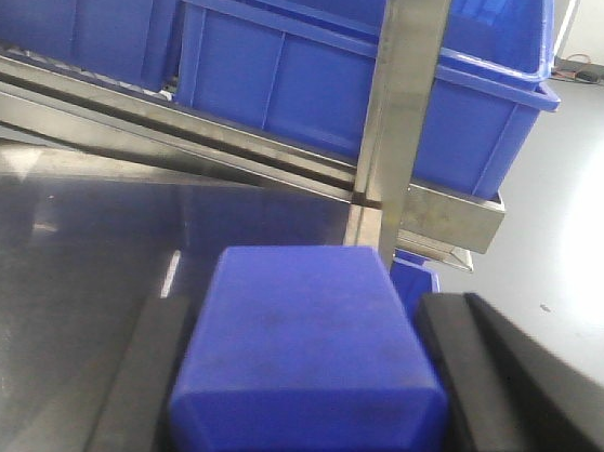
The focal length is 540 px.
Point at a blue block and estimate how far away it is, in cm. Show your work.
Location: (306, 366)
Edges: (186, 354), (424, 354)
Apparent size = 424 - 186 = 238 px
True size ≈ 3.8 cm
Depth = focal length × true size / apparent size = 540 × 3.8 / 238 = 8.6 cm
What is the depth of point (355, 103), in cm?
66.1
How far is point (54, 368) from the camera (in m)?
0.37
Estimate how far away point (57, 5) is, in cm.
71.1
